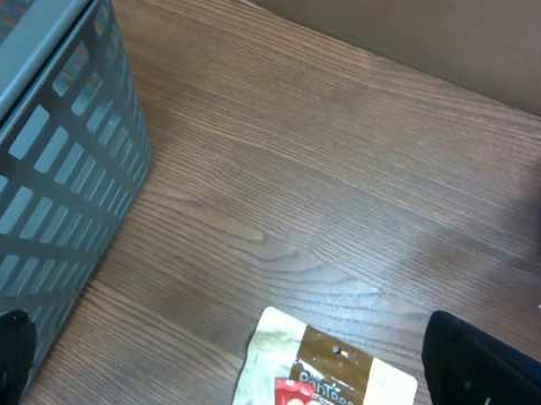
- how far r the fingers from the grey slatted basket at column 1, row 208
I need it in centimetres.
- Around 13.7 cm.
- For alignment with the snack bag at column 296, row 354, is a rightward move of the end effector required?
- Yes.
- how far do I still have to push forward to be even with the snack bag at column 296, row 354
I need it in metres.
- Around 0.179 m.
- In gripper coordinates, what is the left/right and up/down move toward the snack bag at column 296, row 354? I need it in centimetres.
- Right: 6.9 cm; down: 21.2 cm.
